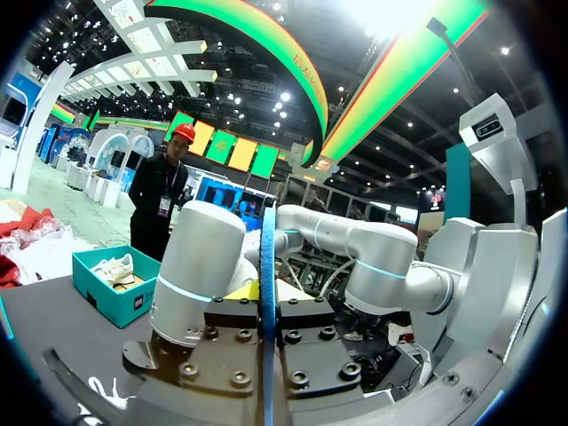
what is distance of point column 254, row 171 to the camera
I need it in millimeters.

6854 millimeters.

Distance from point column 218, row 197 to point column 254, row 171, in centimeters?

165.4 centimeters.

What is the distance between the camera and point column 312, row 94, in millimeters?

4060 millimeters.

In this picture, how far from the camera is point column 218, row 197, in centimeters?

619.3 centimeters.

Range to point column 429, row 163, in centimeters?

520.6 centimeters.

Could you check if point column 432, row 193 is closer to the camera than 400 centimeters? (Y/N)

N.

